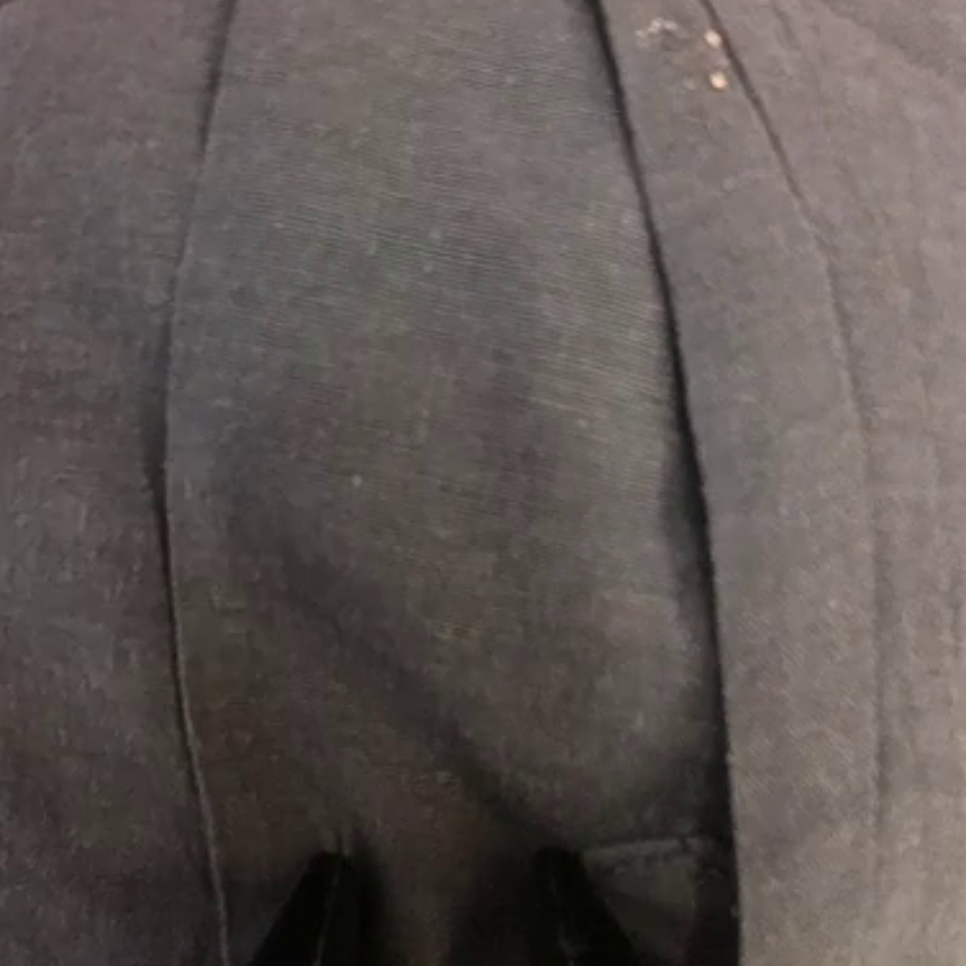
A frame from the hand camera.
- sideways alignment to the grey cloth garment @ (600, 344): Right by 1.6 cm.
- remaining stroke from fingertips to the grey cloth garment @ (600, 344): 2.5 cm.
